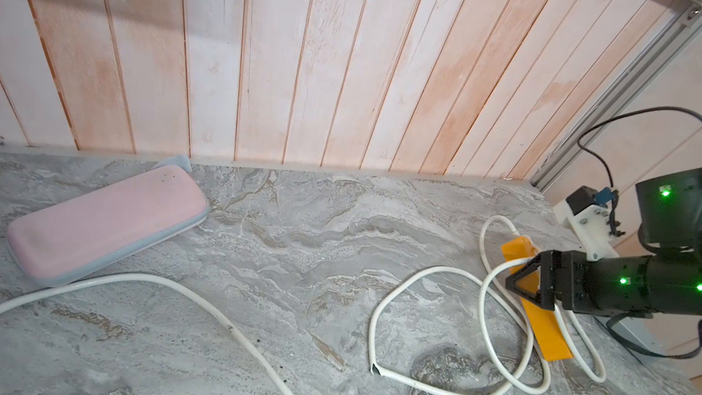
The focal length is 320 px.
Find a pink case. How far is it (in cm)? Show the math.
Position in the image: (66, 239)
Endpoints: (96, 190), (121, 258)
Apparent span = √((121 − 96)² + (258 − 190)²) = 72 px
True span ≈ 7.1 cm
Distance = focal length × true span ÷ apparent span = 320 × 7.1 ÷ 72 = 31.6 cm
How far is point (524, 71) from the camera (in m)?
0.534
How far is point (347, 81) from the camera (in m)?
0.456
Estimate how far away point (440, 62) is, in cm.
47.8
